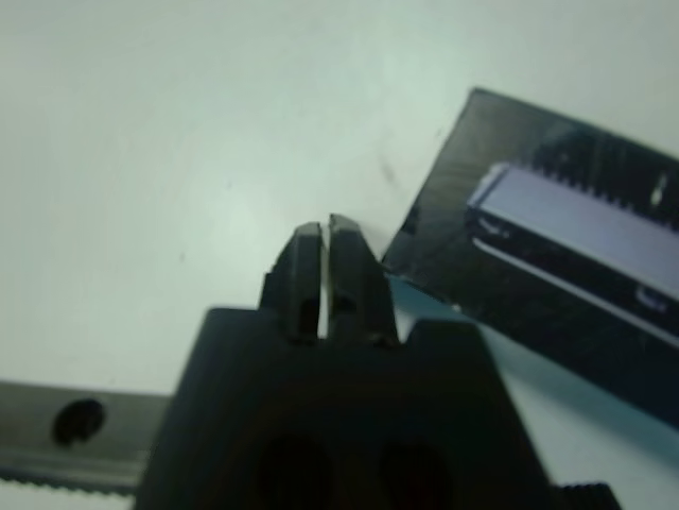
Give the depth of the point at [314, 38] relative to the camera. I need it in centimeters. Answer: Approximately 11.1 cm.
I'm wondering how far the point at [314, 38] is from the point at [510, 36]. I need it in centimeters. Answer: Around 6.3 cm, point to point.
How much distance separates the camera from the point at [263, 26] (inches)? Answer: Roughly 4.6 in from the viewpoint.
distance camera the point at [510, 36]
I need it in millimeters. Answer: I'd say 94 mm.
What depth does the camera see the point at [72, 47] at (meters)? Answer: The camera is 0.146 m from the point at [72, 47].
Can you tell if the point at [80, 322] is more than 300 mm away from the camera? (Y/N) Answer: N
